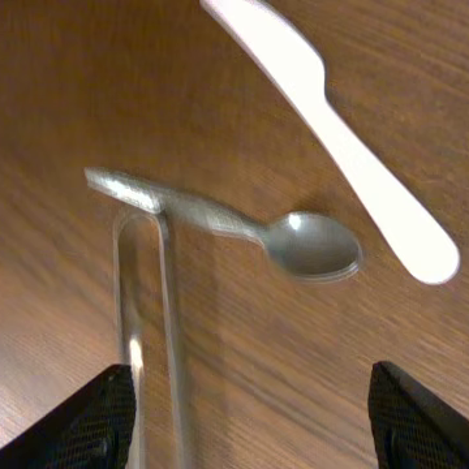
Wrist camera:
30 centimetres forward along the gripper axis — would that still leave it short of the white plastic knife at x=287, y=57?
No
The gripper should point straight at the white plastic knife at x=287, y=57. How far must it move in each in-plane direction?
1.6 centimetres to the right and 6.0 centimetres up
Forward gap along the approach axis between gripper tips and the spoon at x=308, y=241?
Approx. 9.8 centimetres
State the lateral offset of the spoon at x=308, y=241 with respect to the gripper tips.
2.4 centimetres to the right
